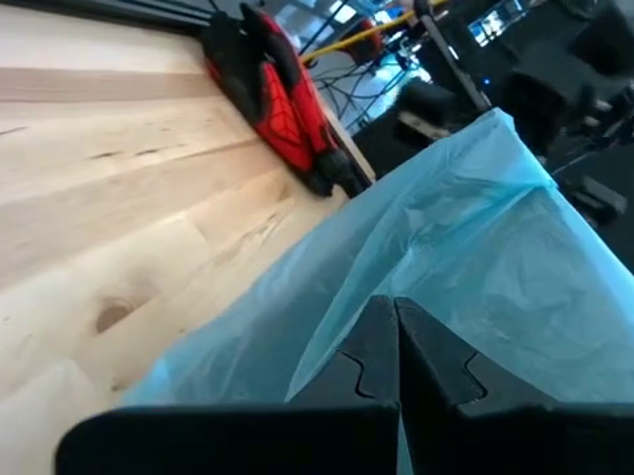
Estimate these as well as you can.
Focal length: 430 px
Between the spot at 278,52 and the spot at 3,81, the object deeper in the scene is the spot at 278,52.
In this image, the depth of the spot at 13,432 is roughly 20.1cm.
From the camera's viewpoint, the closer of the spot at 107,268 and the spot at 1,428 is the spot at 1,428.
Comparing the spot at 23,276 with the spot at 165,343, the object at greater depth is the spot at 165,343.
